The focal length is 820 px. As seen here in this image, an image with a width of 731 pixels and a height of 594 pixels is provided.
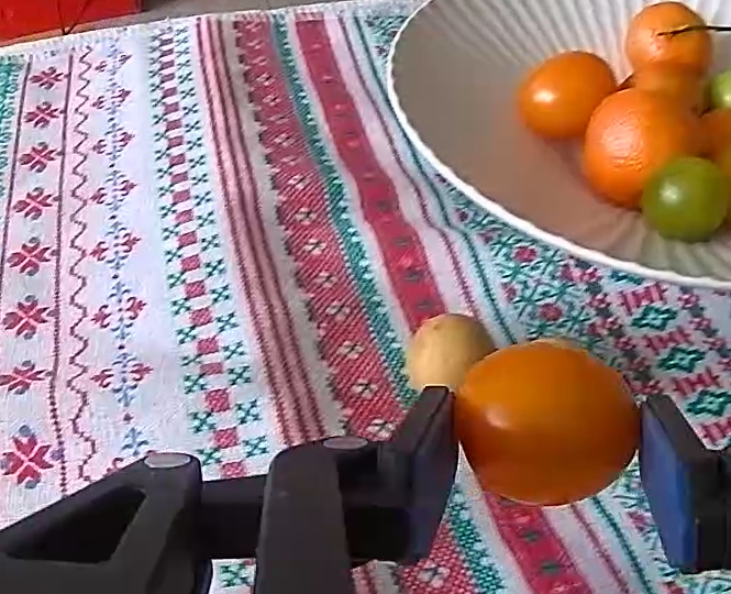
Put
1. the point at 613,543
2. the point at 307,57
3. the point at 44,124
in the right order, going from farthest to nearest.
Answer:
the point at 307,57 > the point at 44,124 > the point at 613,543

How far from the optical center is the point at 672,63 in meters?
0.290

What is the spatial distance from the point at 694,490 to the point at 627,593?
10.0 centimetres

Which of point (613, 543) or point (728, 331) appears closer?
point (613, 543)

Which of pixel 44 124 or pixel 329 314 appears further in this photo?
pixel 44 124

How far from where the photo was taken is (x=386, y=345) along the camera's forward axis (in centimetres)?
24.4

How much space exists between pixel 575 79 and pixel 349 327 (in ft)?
0.403

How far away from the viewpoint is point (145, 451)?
0.213 m

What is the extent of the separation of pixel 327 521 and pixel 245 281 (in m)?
0.169

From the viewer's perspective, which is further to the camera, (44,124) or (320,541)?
(44,124)

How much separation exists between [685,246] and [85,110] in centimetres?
24.2

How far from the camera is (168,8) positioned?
110.3 cm

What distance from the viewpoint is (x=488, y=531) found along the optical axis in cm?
20.0

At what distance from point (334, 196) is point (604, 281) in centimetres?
9.7

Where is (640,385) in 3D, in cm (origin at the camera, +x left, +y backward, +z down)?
(-8.1, -23.3, 2.7)

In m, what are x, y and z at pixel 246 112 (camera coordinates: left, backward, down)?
(0.048, -0.314, -0.070)

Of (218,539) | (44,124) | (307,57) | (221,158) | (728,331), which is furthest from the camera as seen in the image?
(307,57)

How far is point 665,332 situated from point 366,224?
0.346 ft

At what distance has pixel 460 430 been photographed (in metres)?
0.149

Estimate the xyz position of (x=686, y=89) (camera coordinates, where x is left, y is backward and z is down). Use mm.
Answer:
(-118, -282, -77)

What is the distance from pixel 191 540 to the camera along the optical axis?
9.4 cm

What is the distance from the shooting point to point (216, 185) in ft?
0.927

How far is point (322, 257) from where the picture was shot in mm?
267
